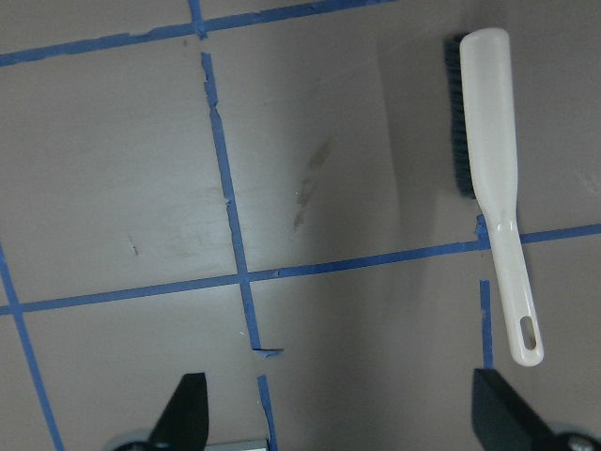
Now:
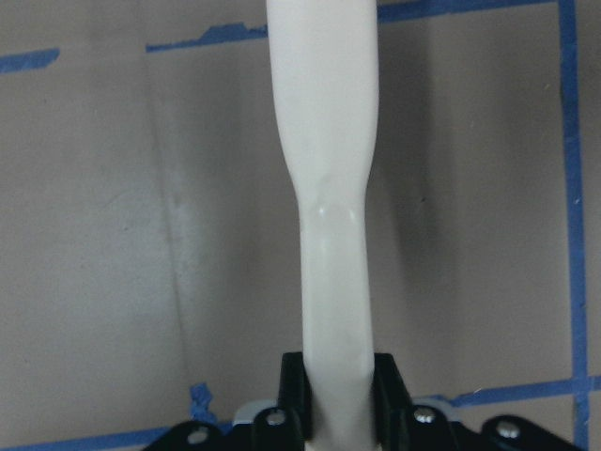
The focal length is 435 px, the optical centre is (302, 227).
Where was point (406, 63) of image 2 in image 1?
out of view
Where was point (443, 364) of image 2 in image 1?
out of view
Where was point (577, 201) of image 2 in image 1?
out of view
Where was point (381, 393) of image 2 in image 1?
on the gripper
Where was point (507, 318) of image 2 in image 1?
out of view
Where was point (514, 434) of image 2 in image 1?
on the gripper
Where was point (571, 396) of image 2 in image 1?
out of view
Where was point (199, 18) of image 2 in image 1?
out of view
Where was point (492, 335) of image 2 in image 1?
out of view
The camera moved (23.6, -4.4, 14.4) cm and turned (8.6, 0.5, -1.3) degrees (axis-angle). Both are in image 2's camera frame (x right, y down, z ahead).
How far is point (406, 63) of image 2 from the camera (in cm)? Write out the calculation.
Same point in image 1: out of view, so can't triangulate
Depth: about 26.0 cm
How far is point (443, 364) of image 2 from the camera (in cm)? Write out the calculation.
Same point in image 1: out of view, so can't triangulate
Depth: about 27.9 cm
